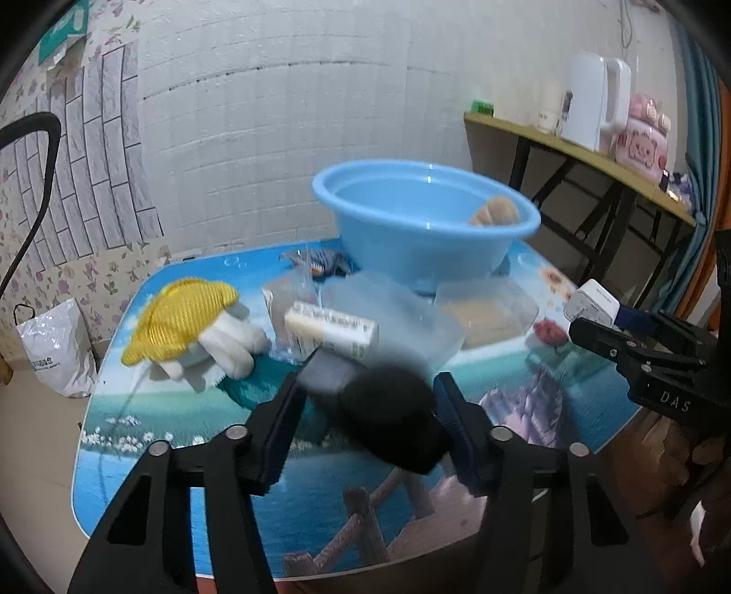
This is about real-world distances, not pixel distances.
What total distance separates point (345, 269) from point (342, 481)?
0.674 feet

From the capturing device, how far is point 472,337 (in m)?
0.223

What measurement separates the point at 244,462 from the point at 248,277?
265 mm

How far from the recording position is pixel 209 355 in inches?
7.51

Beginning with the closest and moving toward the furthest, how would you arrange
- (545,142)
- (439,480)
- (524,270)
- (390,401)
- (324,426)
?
1. (390,401)
2. (439,480)
3. (324,426)
4. (524,270)
5. (545,142)

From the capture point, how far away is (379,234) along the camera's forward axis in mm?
224

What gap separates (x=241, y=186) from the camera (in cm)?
61.9

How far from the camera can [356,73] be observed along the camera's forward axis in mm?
501

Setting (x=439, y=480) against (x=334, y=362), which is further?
(x=439, y=480)

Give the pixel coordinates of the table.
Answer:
[137, 439]

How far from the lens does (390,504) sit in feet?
0.434

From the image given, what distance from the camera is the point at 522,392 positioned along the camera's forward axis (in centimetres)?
19.1

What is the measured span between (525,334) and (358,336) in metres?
0.172

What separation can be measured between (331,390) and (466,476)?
0.182 ft

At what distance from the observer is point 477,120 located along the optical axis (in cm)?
59.3

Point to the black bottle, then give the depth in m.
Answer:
[389,423], 0.088 m

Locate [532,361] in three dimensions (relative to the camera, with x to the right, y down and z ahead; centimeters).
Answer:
(14.7, 4.9, 21.6)

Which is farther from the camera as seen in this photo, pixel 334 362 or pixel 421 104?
pixel 421 104

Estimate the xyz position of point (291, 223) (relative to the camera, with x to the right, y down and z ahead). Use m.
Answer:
(-0.207, -0.226, 0.725)
